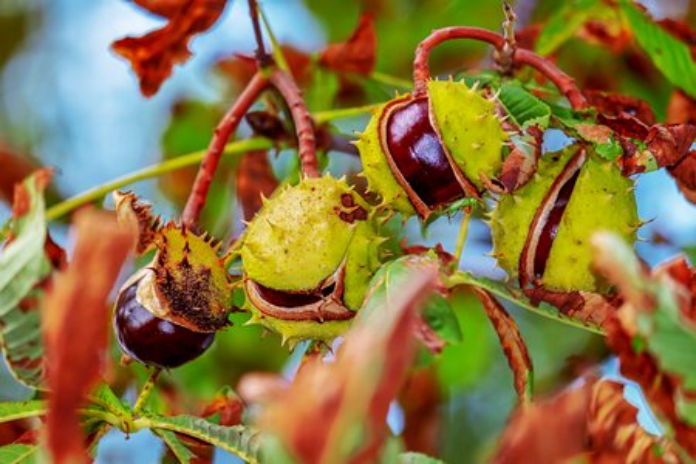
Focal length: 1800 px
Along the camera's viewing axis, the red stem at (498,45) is 63 centimeters out.
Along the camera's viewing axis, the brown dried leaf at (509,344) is 58 centimeters out.
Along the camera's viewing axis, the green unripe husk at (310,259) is 57 centimeters out.
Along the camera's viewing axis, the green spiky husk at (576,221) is 57 centimeters out.
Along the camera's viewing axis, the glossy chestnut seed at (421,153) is 57 centimeters out.
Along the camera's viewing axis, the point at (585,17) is 74 centimeters out.
